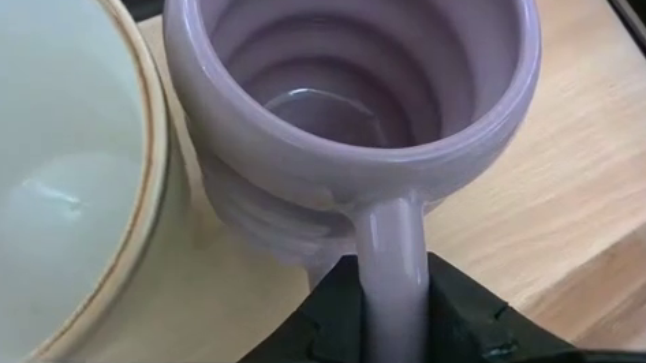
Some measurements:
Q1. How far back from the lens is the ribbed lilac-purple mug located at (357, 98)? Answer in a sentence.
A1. The depth is 6.8 inches.

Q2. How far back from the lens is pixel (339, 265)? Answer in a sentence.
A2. The depth is 3.8 inches.

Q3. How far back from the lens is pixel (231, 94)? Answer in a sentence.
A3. The depth is 3.3 inches.

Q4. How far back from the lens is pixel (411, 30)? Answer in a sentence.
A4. The depth is 5.7 inches.

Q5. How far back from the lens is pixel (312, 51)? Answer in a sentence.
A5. The depth is 6.3 inches.

